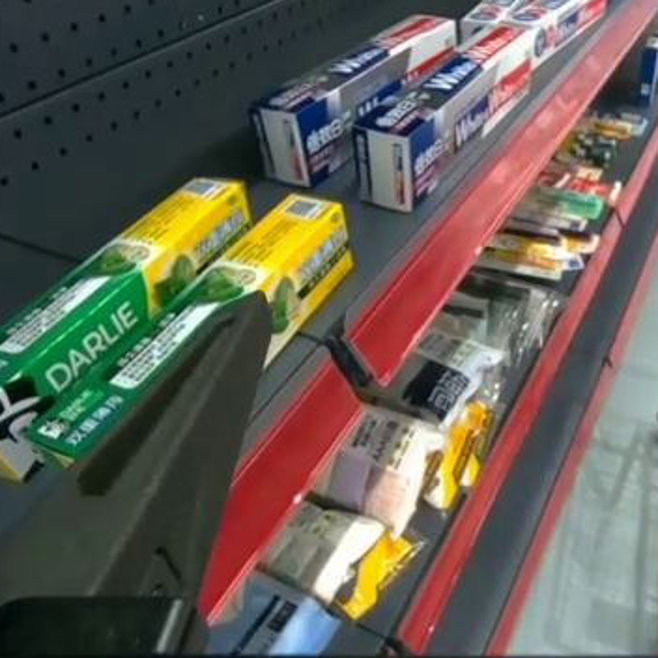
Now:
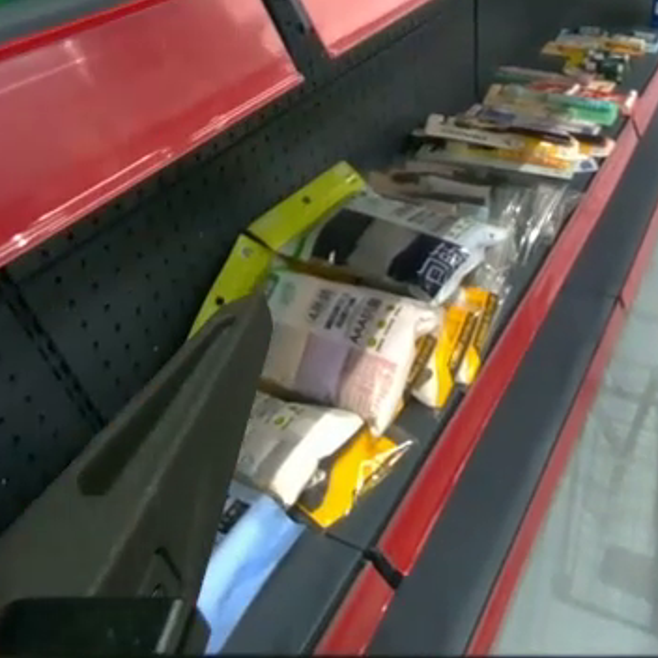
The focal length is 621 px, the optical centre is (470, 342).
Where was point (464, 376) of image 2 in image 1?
[466, 480]
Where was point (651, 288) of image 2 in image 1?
[638, 343]
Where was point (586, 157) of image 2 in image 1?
[573, 255]
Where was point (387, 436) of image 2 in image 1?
[404, 538]
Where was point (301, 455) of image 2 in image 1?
[336, 561]
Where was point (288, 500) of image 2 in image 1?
[327, 598]
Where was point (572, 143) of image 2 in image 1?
[561, 241]
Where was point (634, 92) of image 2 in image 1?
[618, 184]
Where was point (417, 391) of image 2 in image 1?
[428, 496]
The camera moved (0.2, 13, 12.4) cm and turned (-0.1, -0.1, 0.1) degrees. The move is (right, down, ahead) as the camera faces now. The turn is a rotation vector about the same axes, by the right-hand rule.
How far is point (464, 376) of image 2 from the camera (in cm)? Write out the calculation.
Match in image 1: (466, 480)
Lens distortion: small
Corrected for the turn = (466, 480) rotated by (0.1, 0.1, -0.1) degrees = (467, 479)
Disparity in y = 479 - 376 = 103 px
Pixels from centre = 479 - 342 = 137 px
Depth = (focal length × move down - pixels from centre × move ahead) / disparity = (621 × 13 - 137 × 12.4) / 103 = (8073 - 1698.8) / 103 = 6374.2 / 103 = 61.9 cm
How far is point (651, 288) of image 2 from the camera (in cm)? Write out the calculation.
Match in image 1: (638, 343)
Lens distortion: small
Corrected for the turn = (638, 343) rotated by (0.1, 0.1, -0.1) degrees = (639, 342)
Disparity in y = 342 - 288 = 54 px
Pixels from centre = 342 - 342 = 0 px
Depth = (focal length × move down - pixels from centre × move ahead) / disparity = (621 × 13 - 0 × 12.4) / 54 = (8073 - 0) / 54 = 8073 / 54 = 149.5 cm
